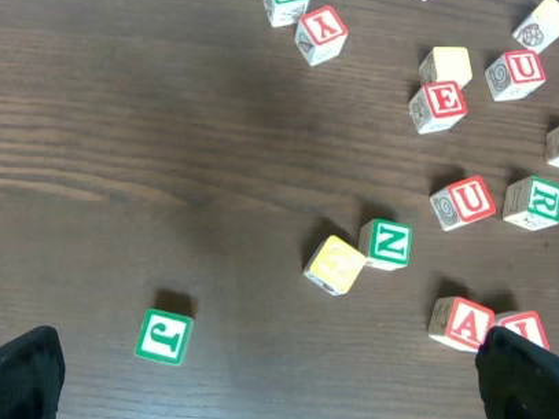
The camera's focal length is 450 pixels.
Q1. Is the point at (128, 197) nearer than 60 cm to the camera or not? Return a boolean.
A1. True

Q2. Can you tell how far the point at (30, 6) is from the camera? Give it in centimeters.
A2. 36.3 cm.

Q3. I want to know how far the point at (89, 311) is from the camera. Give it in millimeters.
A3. 312 mm.

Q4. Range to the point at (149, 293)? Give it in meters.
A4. 0.320 m.

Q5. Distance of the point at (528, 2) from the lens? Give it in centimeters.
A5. 42.6 cm.

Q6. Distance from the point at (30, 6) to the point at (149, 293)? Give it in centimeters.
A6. 26.3 cm.

